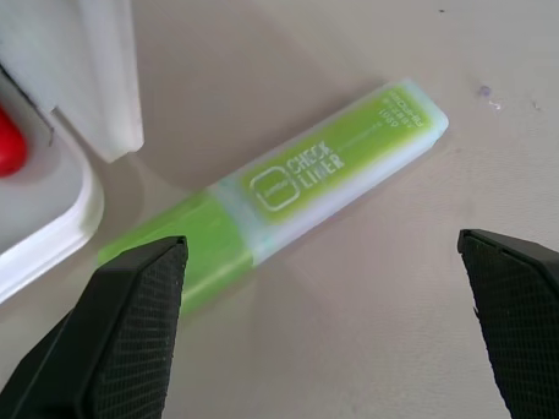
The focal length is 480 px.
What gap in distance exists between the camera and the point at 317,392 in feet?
0.395

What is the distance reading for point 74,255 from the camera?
5.08 inches

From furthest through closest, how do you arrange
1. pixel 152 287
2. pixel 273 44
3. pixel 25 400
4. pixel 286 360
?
pixel 273 44 → pixel 286 360 → pixel 152 287 → pixel 25 400

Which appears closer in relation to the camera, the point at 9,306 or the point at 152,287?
the point at 152,287

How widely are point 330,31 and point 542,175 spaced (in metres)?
0.091

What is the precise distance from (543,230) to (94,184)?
0.136m

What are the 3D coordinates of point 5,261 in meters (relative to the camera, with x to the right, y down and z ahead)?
(-0.064, 0.012, 0.113)

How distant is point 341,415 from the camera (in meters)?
0.118

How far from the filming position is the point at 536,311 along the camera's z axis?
7.2 centimetres

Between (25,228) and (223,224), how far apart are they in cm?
5.4

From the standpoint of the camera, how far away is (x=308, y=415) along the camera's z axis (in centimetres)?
11.7

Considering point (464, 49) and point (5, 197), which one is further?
point (464, 49)

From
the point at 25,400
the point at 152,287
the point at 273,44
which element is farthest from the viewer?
the point at 273,44

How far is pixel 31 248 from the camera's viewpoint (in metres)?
0.116

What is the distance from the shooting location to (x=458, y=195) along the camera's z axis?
0.503 feet

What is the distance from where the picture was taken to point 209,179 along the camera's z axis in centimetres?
14.7

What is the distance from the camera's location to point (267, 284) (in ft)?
0.439

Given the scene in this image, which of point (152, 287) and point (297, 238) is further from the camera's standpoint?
point (297, 238)

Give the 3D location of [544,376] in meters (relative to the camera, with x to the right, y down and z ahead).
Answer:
(0.039, 0.025, 0.070)

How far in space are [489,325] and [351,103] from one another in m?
0.083

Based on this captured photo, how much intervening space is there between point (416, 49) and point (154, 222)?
4.67 inches

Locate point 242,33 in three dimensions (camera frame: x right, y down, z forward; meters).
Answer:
(-0.013, -0.063, 0.173)

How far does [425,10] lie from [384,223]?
3.84 inches
